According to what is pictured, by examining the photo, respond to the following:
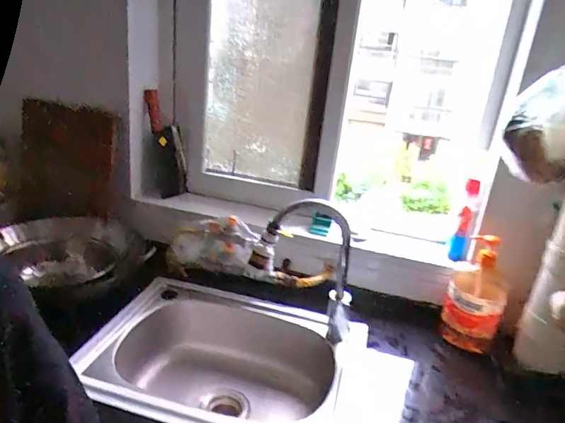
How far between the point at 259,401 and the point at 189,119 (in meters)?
0.711

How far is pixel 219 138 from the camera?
1167mm

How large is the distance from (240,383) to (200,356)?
0.115m

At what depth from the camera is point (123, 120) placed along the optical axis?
112.3 cm

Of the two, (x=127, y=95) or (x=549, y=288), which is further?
(x=127, y=95)

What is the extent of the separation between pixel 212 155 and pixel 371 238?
18.52 inches

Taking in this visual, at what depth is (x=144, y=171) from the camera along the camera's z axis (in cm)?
118.1

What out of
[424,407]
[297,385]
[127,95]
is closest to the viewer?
[424,407]

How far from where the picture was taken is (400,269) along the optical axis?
3.494ft

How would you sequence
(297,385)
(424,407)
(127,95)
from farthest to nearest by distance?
(127,95) > (297,385) > (424,407)

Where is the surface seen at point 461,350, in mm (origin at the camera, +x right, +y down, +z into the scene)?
(402, 313, 996)

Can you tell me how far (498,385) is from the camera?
940mm

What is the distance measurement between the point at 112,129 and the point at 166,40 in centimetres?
25.6

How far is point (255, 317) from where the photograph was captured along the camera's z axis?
104.7cm

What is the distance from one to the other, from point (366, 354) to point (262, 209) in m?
0.454

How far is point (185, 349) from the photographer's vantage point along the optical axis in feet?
3.467

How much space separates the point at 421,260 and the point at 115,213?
2.489ft

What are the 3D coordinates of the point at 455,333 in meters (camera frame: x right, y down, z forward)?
(0.389, 0.274, 0.996)

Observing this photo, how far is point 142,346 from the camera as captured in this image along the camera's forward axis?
1.047 meters

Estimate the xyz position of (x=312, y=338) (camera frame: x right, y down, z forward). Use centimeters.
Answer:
(6.9, 29.0, 101.0)

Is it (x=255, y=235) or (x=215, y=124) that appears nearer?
(x=255, y=235)

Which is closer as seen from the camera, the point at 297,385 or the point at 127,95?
the point at 297,385

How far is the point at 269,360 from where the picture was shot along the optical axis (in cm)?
103.5
